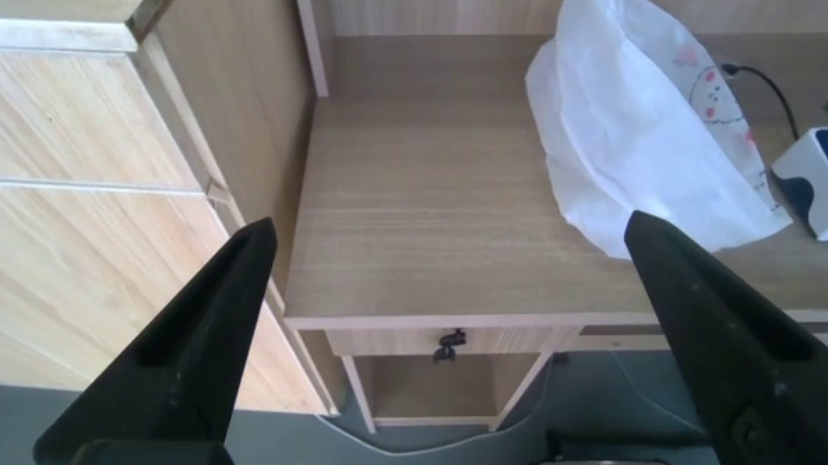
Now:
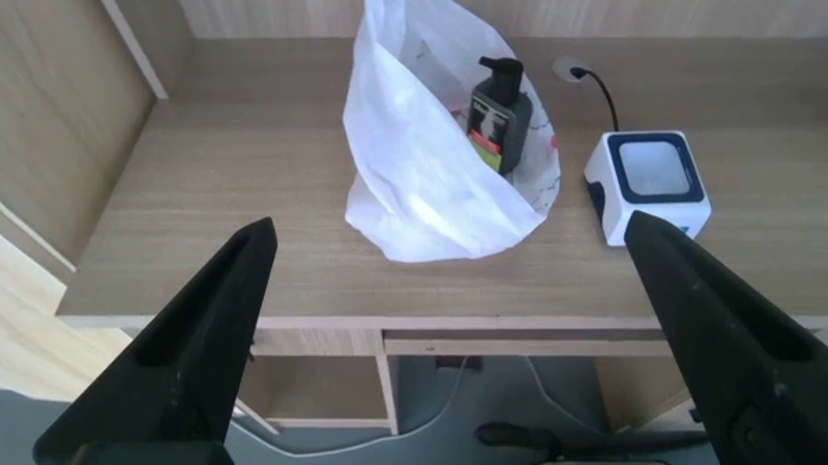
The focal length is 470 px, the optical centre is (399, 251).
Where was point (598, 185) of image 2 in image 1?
[799, 180]
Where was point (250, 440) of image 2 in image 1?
[346, 439]
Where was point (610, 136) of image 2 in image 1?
[818, 131]
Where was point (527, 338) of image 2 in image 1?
hidden
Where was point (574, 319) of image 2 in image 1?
[804, 313]
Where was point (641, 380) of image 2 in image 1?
hidden
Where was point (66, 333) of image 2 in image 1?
hidden
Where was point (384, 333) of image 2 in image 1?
[585, 329]
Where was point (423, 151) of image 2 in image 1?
[667, 148]
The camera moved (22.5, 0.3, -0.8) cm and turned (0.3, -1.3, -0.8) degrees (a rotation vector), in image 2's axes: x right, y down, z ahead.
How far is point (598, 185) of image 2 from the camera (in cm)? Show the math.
Same point in image 1: (799, 180)
Lens distortion: too large to triangulate
Depth by eye ≈ 48.0 cm
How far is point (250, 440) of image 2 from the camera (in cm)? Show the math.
Same point in image 1: (346, 439)
Lens distortion: small
Corrected for the turn = (346, 439) rotated by (-0.3, 1.3, 0.8) degrees = (354, 441)
Shift in x = 354 - 250 = 104 px
Pixels from centre = 354 - 399 = -45 px
Depth = (focal length * move right - pixels from centre * move ahead) / shift = (470 * 22.5 - (-45) * (-0.8)) / 104 = (10575 - 36) / 104 = 10539 / 104 = 101.3 cm
